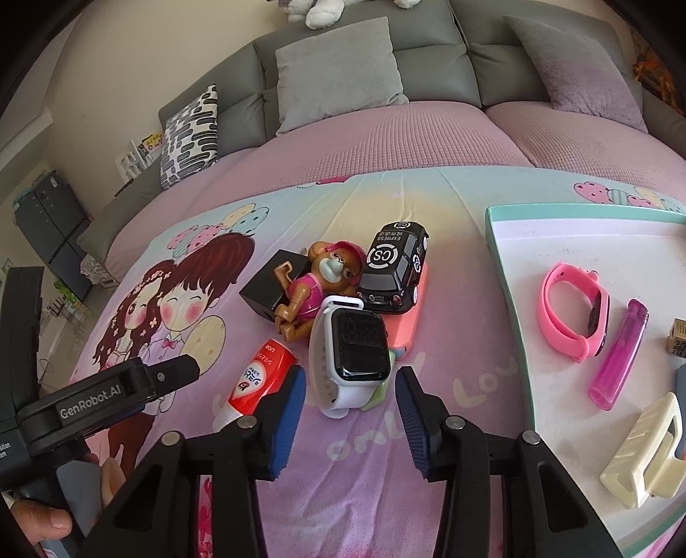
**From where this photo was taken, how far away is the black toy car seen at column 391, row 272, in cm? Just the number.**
13.2

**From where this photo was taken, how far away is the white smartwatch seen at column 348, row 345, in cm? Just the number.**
12.0

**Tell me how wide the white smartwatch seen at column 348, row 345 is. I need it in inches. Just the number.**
1.6

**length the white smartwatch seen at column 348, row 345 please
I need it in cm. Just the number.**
5.8

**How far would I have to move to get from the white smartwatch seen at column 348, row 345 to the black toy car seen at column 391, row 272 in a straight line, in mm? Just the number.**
43

